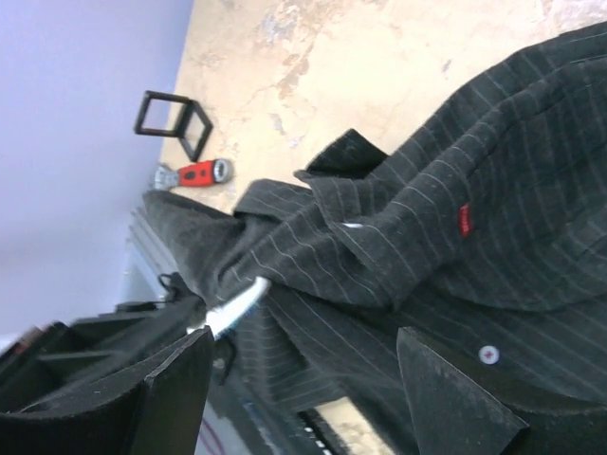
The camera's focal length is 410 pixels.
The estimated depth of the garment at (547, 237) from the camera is 250 mm.
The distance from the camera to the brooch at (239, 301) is 179 mm.
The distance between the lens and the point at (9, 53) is 567 mm.
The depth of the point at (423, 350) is 112 mm.
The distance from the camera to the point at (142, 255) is 772 mm.
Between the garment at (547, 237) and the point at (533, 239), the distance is 8 mm.
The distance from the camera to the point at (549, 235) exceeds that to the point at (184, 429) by 143 mm.
